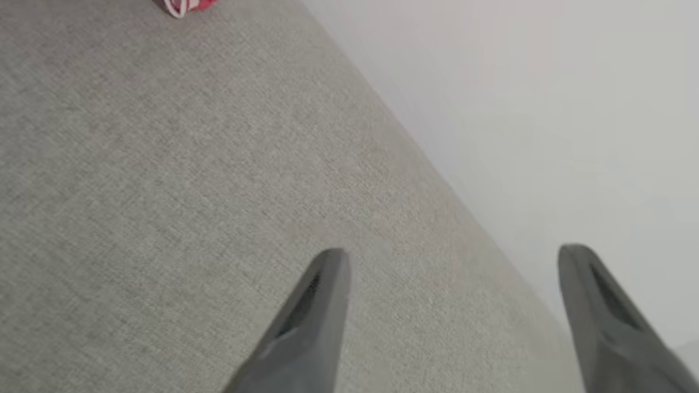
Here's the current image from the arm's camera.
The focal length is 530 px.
[INFO] pixel (244,297) distance from viewpoint: 22.5 centimetres
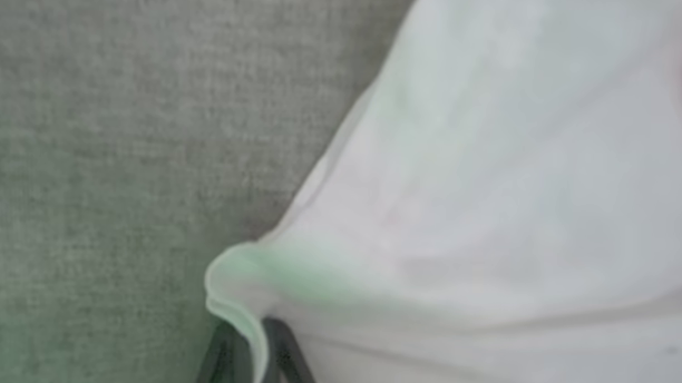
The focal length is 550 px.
[INFO] pixel (464,224) distance from viewpoint: 10.4 centimetres
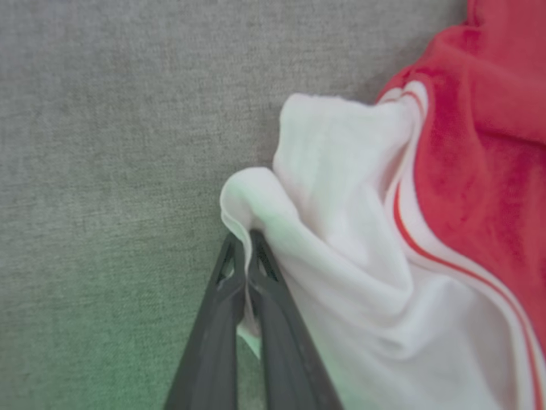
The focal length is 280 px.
[INFO] pixel (53,388) distance from viewpoint: 8.9 centimetres
